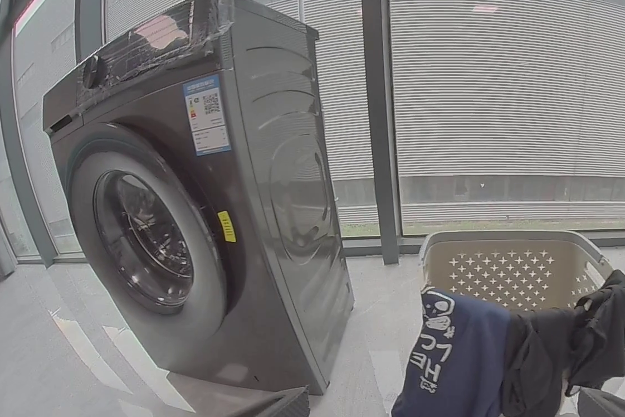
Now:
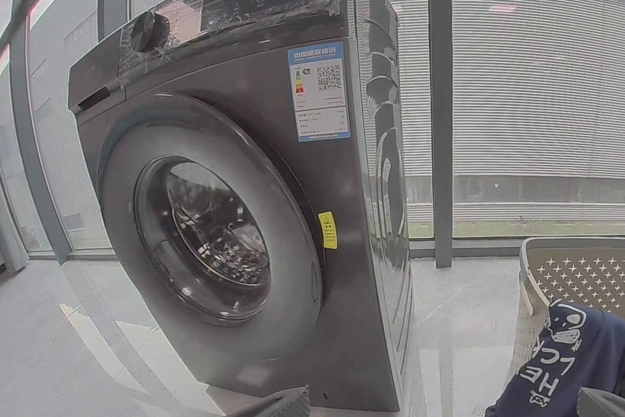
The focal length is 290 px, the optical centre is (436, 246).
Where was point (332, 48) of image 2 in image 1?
[211, 80]
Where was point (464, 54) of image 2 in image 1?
[404, 57]
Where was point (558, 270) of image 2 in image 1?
[471, 262]
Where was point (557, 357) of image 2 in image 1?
[434, 343]
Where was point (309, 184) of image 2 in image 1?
[209, 189]
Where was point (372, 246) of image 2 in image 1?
[265, 243]
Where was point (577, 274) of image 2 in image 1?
[492, 267]
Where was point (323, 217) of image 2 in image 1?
[222, 215]
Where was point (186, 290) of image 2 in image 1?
[135, 278]
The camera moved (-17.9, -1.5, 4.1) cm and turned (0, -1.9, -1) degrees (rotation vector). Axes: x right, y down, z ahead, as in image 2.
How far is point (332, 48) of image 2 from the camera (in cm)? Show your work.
Same point in image 1: (211, 80)
Lens distortion: too large to triangulate
Depth by eye ~ 27.0 cm
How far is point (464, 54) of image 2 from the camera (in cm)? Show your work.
Same point in image 1: (404, 57)
Lens distortion: too large to triangulate
Depth by eye ~ 92.9 cm
